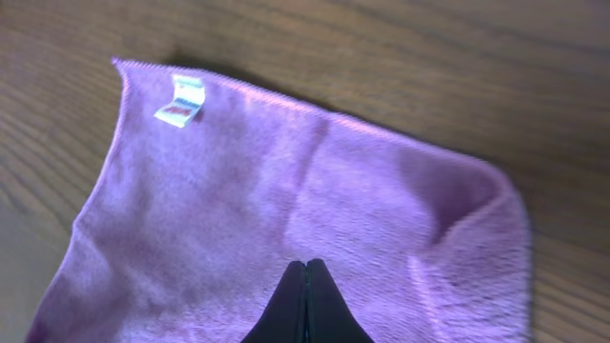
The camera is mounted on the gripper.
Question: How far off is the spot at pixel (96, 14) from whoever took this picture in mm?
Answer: 240

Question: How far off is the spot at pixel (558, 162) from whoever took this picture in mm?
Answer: 134

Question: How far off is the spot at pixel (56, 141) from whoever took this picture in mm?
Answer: 247

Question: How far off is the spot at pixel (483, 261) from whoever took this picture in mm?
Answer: 141

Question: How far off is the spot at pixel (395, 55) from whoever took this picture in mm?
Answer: 160

